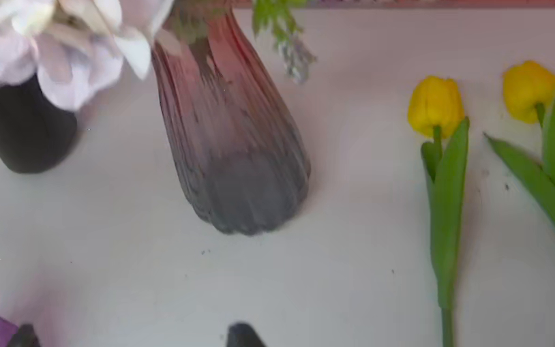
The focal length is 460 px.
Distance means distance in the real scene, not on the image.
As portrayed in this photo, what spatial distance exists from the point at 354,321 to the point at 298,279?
43mm

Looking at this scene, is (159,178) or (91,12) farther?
(159,178)

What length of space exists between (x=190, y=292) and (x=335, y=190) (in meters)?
0.137

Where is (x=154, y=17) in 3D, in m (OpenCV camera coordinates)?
(-0.036, -0.044, 0.131)

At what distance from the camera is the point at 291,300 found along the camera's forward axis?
1.177 ft

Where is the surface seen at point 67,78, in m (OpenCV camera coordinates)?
(-0.069, -0.028, 0.139)

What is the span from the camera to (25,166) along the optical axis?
1.536 feet

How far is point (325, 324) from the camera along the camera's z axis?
34.6 cm

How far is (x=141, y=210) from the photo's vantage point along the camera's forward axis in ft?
1.389

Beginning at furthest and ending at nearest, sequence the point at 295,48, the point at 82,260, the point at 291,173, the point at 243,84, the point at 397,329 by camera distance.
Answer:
1. the point at 82,260
2. the point at 291,173
3. the point at 397,329
4. the point at 243,84
5. the point at 295,48

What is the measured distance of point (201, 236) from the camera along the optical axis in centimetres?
39.7

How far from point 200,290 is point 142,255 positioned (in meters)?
0.061

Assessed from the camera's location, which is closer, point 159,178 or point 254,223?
point 254,223

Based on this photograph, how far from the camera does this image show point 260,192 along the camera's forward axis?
14.05 inches

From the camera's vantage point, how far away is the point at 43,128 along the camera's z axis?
45.3cm

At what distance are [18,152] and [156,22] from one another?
16.03 inches

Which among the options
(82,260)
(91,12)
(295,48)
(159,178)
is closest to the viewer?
(91,12)

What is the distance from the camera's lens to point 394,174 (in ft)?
1.331

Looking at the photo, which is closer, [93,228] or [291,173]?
[291,173]

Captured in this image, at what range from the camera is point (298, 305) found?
35.5 centimetres

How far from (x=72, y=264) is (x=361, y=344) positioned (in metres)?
0.238

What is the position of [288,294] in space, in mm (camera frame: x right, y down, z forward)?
(3, 78, 360)

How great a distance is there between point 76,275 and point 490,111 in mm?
363
